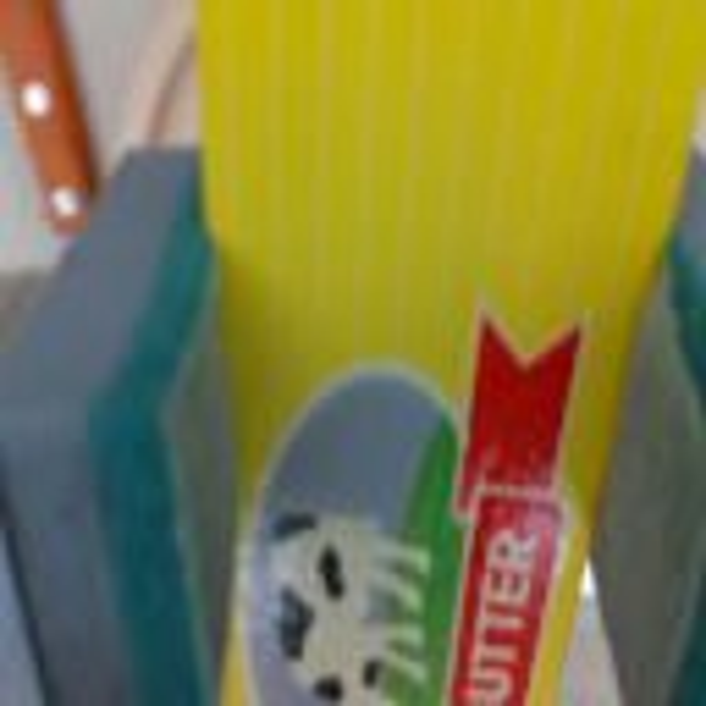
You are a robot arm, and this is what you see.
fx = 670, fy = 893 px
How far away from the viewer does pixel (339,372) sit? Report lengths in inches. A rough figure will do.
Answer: 3 inches.
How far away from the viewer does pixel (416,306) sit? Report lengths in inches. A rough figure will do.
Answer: 3 inches.
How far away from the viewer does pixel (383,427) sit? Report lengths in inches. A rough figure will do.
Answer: 3 inches.
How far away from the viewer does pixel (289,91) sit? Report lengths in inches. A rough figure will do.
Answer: 2 inches.
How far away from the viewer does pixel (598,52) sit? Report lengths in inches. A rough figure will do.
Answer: 2 inches.
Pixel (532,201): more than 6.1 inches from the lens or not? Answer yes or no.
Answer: No.
